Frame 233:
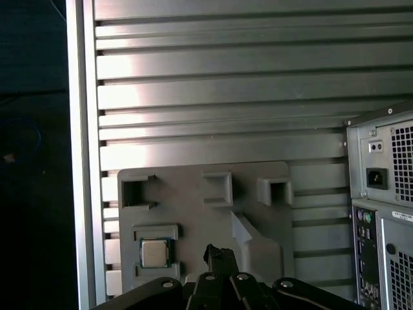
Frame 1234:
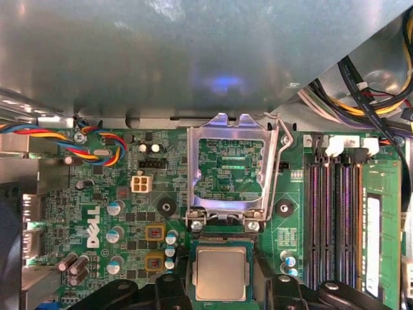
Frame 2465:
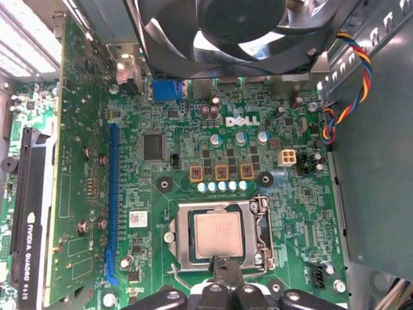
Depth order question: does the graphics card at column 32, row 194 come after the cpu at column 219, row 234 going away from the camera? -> no
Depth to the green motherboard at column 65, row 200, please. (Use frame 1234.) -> 6.4 in
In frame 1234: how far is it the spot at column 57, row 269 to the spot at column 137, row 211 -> 2.4 in
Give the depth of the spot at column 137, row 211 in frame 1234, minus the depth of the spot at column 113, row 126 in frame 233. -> -6.7 in
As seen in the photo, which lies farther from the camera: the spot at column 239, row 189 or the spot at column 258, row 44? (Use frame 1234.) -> the spot at column 239, row 189
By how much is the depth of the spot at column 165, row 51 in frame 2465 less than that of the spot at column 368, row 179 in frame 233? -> 6.7 in
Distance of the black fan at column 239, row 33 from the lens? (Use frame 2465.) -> 4.6 in
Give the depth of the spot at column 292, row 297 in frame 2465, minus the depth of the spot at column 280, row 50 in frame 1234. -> 1.5 in
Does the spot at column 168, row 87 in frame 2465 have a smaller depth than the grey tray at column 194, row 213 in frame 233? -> yes
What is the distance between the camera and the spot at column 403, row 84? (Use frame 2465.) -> 5.1 in
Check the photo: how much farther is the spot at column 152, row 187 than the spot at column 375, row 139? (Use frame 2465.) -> 1.4 in
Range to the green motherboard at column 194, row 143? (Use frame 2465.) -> 7.7 in
